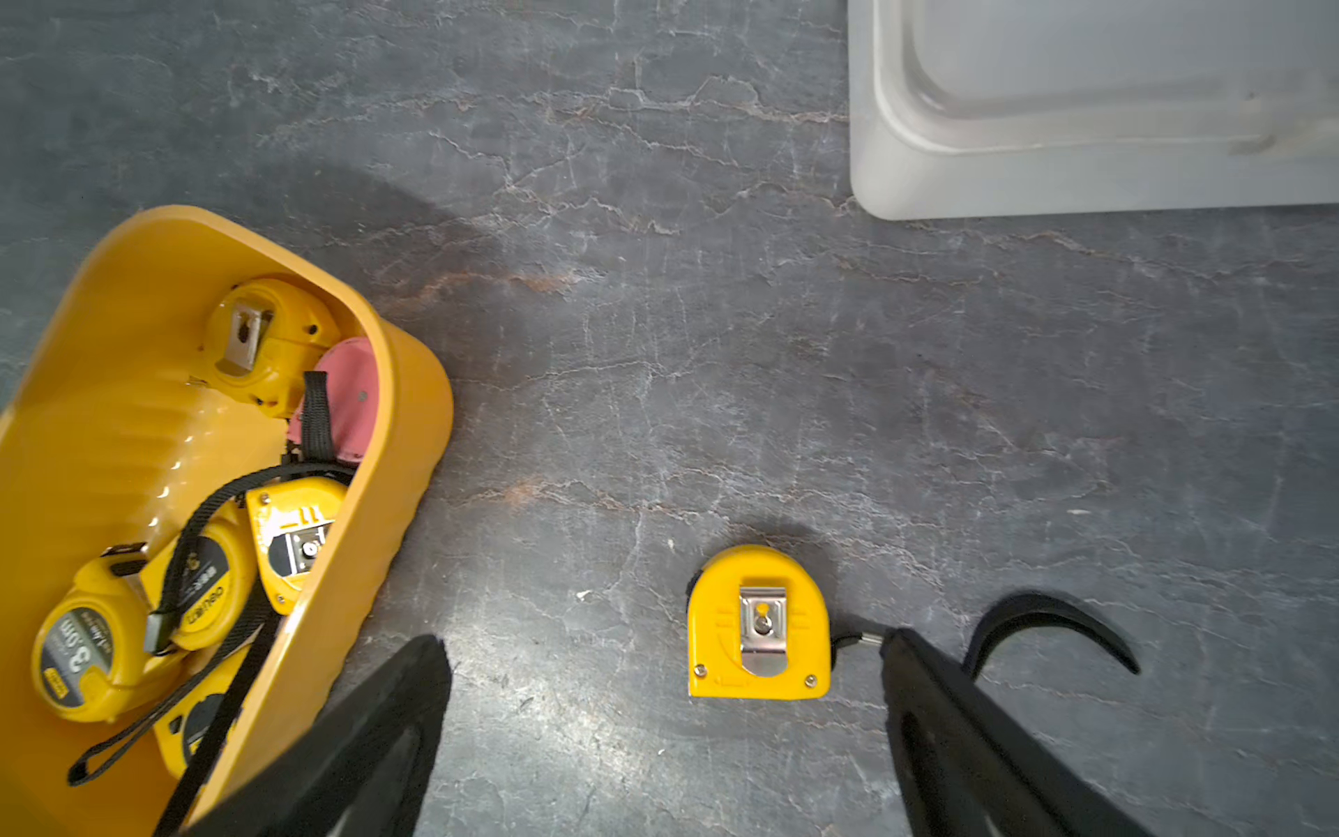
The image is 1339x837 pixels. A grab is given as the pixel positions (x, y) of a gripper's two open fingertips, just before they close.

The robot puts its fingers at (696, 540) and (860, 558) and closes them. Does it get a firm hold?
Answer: No

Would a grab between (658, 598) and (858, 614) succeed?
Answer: Yes

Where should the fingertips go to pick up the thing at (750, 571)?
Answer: [[667, 611], [846, 614]]

